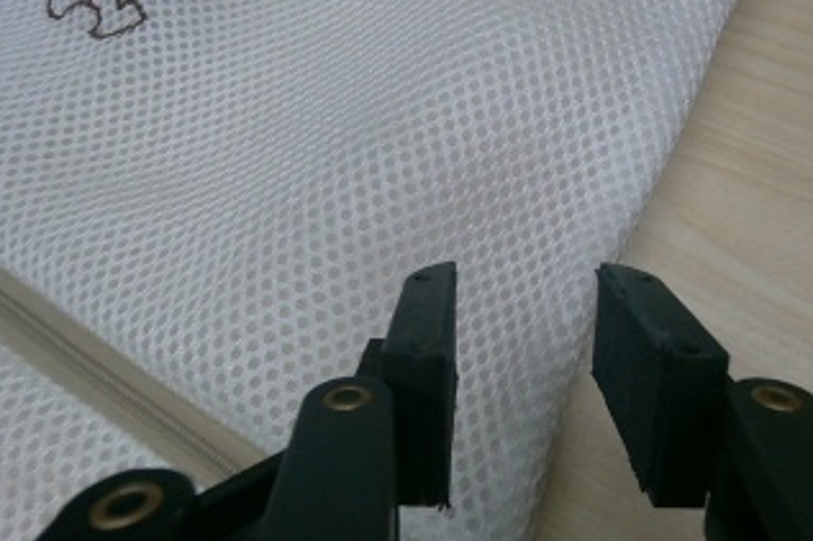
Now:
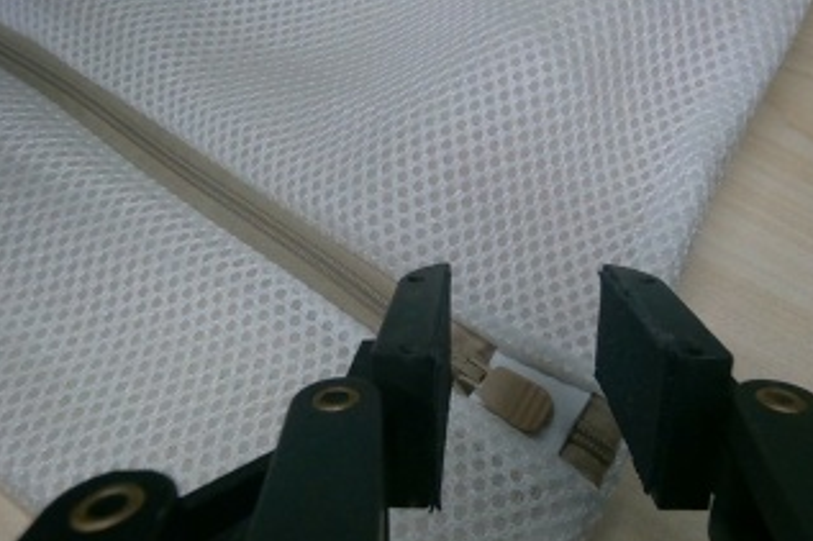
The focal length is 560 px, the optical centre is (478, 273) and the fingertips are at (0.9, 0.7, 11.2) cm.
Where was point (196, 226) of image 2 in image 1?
[14, 375]
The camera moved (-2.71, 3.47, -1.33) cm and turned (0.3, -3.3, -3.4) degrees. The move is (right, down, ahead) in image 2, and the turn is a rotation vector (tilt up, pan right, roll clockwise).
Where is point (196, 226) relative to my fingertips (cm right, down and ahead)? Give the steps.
In image 1: (14, 375)
Lens distortion: small
Without the rotation = (14, 375) rotated by (-0.3, 3.3, 3.4) degrees = (61, 348)
Shift in x = 61 - 196 = -135 px
Pixels from centre = 61 - 478 = -417 px
Depth = (focal length * move right - pixels from centre * move ahead) / shift = (560 * (-2.71) - (-417) * (-1.33)) / (-135) = (-1517.6 - 554.61) / (-135) = -2072.21 / (-135) = 15.3 cm
Right of the camera = (x - centre x) * depth / focal length = (196 - 478) * 15.3 / 560 = -7.7 cm
Down from the camera = (y - centre y) * depth / focal length = (226 - 273) * 15.3 / 560 = -1.3 cm
From the fingertips = (right, down, depth) - fingertips = (-7.7, -1.3, 15.3) - (0.9, 0.7, 11.2) = (-8.6, -2.0, 4.1) cm
Between the fingers? no
